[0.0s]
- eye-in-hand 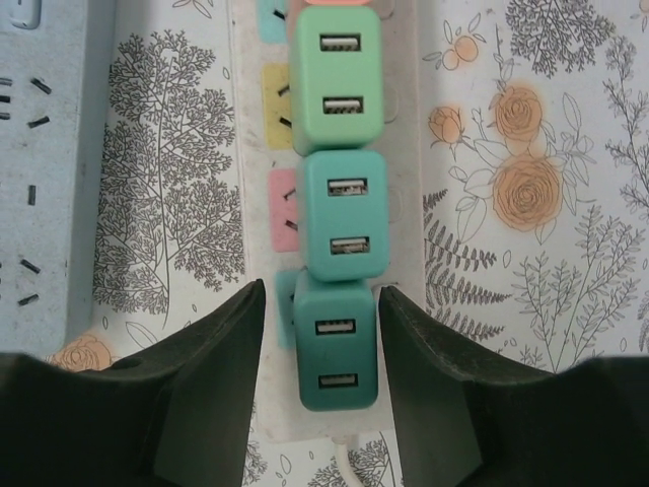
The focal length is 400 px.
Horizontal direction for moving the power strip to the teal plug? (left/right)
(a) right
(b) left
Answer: (a) right
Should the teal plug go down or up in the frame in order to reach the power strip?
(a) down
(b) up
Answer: (b) up
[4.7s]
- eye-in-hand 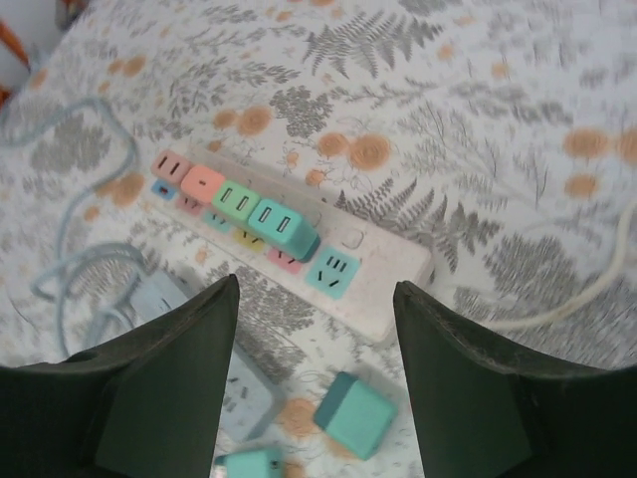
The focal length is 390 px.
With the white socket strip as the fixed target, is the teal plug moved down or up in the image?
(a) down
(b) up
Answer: (b) up
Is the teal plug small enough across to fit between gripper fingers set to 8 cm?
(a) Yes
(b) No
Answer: (a) Yes
